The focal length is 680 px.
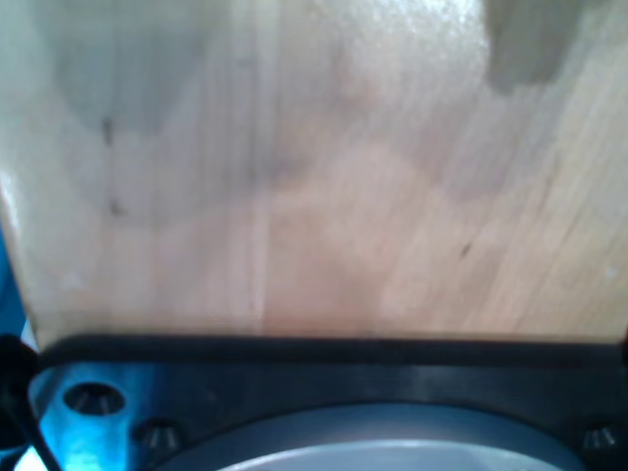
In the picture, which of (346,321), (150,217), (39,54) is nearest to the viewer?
(39,54)

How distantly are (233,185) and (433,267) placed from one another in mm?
40

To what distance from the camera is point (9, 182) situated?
10.3 centimetres

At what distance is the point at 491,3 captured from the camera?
0.09m

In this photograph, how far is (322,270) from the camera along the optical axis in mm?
121

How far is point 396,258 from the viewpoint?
4.75 inches

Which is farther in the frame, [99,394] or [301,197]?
[99,394]

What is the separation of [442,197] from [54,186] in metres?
0.06

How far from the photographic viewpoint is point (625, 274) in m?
0.13

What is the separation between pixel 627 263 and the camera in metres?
0.13

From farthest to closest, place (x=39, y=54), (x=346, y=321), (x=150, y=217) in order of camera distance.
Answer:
(x=346, y=321)
(x=150, y=217)
(x=39, y=54)

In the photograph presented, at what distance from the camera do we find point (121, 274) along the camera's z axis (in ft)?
0.39

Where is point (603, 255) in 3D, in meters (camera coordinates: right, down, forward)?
(0.052, 0.004, 0.124)

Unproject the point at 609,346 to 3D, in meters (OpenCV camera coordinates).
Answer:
(0.061, 0.023, 0.142)

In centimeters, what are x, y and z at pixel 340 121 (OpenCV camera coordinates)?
(0.4, -1.7, 10.0)

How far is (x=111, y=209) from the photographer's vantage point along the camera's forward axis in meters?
0.11

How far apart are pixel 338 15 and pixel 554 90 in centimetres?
3.4

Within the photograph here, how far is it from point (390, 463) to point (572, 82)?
3.21 inches

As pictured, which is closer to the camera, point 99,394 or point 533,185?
point 533,185

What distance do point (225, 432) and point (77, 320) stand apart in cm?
3.7

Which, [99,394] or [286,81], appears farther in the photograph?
[99,394]

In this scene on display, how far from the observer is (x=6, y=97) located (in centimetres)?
9.3

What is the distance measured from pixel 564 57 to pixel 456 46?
0.02 m
